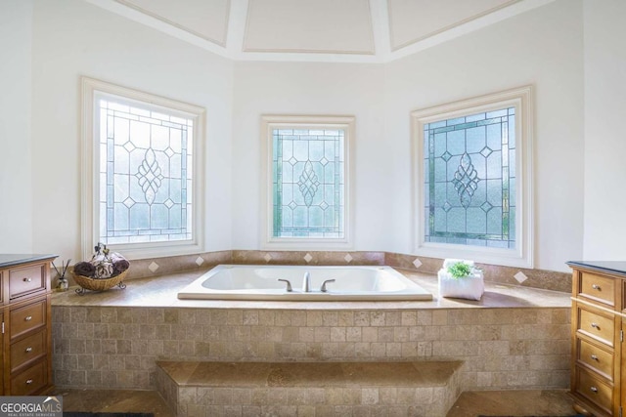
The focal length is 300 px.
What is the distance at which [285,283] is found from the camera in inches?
108

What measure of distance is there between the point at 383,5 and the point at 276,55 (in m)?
1.12

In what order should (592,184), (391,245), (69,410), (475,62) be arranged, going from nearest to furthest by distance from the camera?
1. (69,410)
2. (592,184)
3. (475,62)
4. (391,245)

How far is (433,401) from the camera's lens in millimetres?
1652

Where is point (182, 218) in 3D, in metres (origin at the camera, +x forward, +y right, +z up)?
(2.93, -1.26, -0.09)

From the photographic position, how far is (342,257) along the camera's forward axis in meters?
3.09

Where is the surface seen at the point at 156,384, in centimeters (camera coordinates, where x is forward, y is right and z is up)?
(185, -95, -108)

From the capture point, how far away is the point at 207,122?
3.00 metres

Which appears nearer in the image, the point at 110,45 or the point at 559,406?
the point at 559,406

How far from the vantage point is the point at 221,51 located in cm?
303

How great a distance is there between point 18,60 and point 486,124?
3.55 m

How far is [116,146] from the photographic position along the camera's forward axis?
2.56 m

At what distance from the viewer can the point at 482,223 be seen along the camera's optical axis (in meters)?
2.62

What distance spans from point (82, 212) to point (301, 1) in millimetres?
2642

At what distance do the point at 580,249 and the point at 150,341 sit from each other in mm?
2999

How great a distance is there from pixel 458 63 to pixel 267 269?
8.28 feet

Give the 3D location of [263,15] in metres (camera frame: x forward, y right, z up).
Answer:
(2.93, -0.48, 1.87)

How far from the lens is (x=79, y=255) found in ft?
7.70

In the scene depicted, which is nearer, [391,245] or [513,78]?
[513,78]

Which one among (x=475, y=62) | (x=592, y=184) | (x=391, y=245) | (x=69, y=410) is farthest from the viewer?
(x=391, y=245)

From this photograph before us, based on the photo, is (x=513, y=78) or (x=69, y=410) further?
(x=513, y=78)

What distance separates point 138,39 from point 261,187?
1.65 meters

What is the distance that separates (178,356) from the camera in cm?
186
